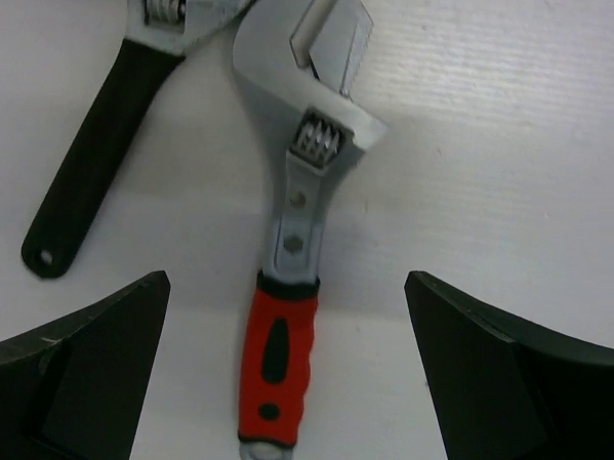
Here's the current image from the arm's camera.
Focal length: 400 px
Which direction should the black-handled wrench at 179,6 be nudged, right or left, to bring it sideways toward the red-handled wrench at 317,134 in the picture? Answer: right
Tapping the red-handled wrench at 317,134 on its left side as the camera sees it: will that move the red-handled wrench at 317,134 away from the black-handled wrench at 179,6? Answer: yes
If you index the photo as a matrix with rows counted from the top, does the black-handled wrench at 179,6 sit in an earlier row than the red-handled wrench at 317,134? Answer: yes
